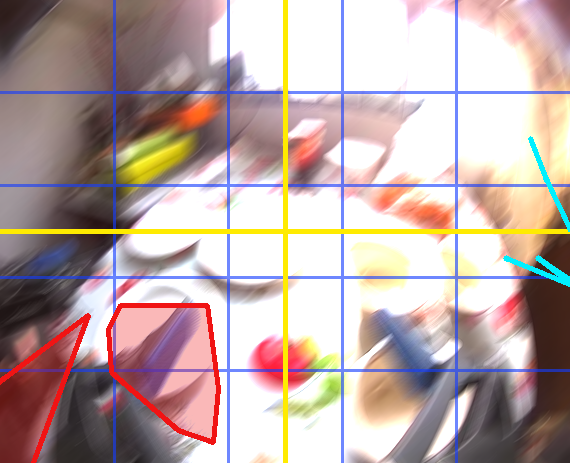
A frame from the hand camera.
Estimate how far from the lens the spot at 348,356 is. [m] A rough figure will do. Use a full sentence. The spot at 348,356 appears at a camera distance of 0.21 metres.
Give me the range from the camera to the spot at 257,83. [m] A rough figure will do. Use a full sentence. The distance between the camera and the spot at 257,83 comes out to 0.65 metres.
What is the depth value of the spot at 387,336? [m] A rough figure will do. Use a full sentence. The distance between the camera and the spot at 387,336 comes out to 0.09 metres.
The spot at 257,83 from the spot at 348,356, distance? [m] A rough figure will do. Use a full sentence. In the real scene, the spot at 257,83 and the spot at 348,356 are separated by 0.85 metres, point to point.
